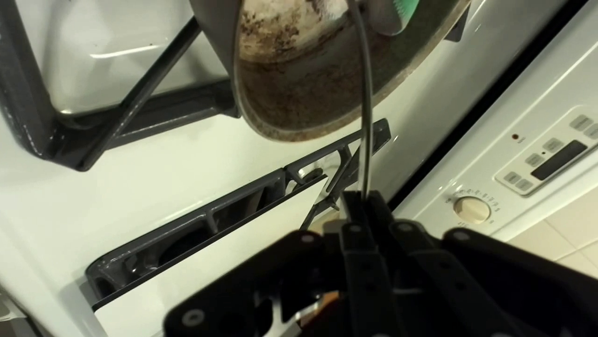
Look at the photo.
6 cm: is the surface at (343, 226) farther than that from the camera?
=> yes
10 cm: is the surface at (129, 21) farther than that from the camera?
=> yes
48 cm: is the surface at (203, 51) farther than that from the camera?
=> no
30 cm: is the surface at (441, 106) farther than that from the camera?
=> yes
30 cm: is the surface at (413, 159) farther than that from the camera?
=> yes
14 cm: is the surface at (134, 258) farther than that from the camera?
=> yes
